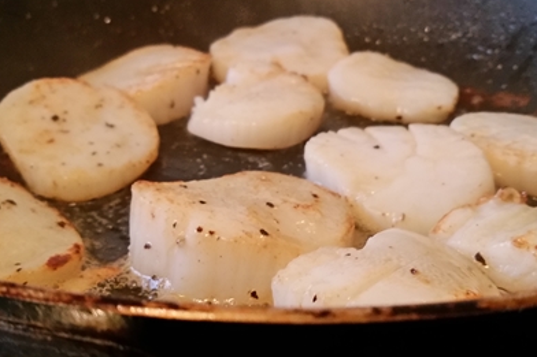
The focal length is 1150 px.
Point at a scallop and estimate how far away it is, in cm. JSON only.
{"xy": [380, 275], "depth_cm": 22.2}
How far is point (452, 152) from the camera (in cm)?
28.6
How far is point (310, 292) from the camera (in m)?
0.224
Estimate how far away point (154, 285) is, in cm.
25.5
